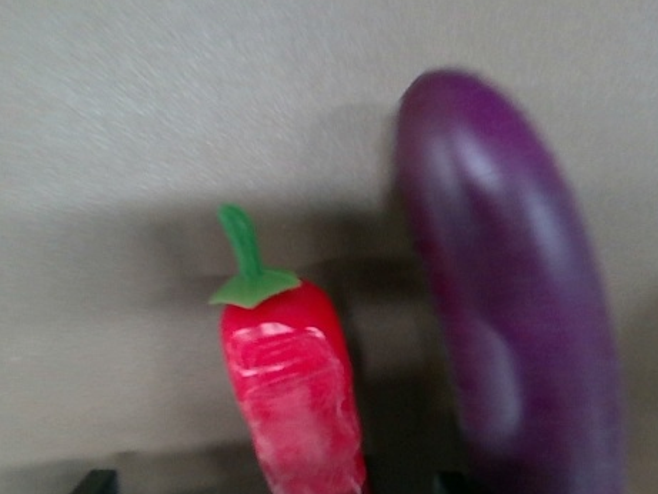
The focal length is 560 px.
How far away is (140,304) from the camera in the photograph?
0.147 m

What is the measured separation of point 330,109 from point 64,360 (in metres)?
0.099

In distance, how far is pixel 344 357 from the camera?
13.7 centimetres

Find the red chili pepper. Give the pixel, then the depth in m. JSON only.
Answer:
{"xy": [301, 457], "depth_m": 0.138}

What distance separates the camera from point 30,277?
0.470 ft

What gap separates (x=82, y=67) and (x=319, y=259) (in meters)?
0.078

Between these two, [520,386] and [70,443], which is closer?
[520,386]

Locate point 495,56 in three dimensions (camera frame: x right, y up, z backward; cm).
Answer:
(4.4, 5.1, -15.1)

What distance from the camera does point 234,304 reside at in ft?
0.434

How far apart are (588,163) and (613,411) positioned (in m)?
0.068

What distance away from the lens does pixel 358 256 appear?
153 millimetres

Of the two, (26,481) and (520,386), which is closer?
(520,386)

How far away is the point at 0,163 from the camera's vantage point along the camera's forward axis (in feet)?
0.456

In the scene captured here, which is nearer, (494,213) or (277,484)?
(494,213)

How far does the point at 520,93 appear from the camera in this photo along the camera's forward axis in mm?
153

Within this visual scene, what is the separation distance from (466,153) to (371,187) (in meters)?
0.036

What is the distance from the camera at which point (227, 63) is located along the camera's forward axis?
14.3cm

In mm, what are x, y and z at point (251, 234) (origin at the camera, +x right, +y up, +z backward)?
(-20, 3, -144)
